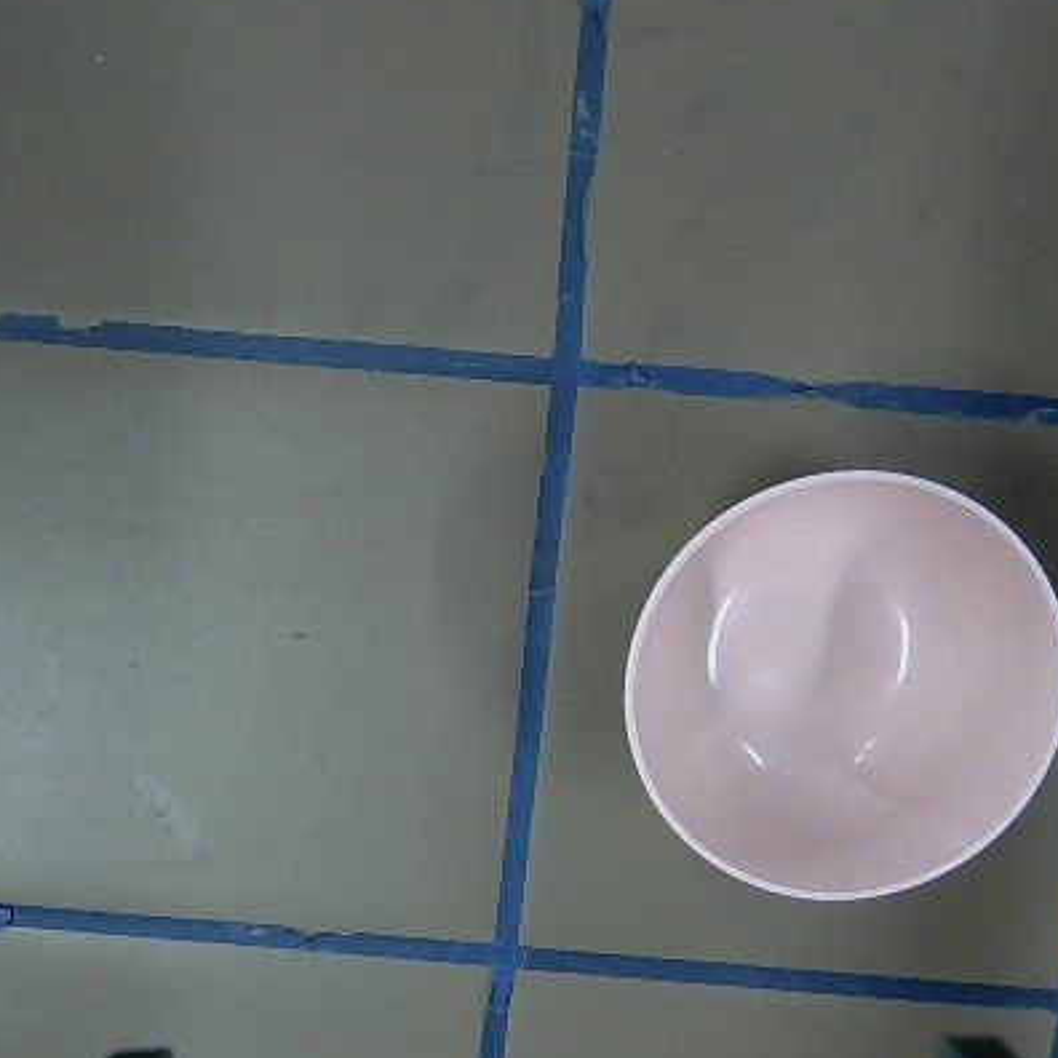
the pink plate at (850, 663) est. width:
15.0 cm.
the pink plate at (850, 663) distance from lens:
48.0 cm.
